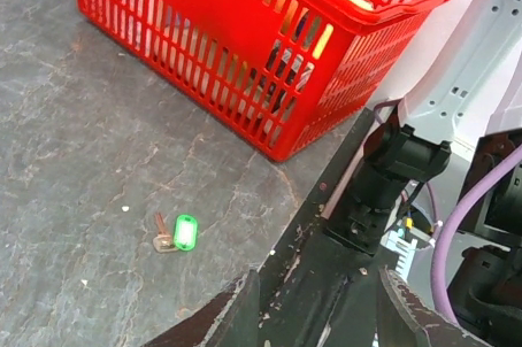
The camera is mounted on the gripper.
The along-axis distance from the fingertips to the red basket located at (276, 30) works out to 416 millimeters.
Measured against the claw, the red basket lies left.
